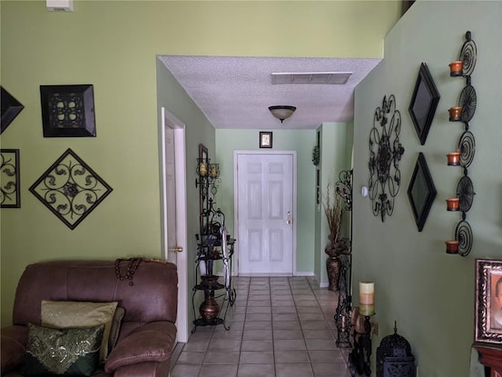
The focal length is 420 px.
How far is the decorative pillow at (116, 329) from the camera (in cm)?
241.4
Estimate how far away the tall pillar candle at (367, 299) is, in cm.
287.5
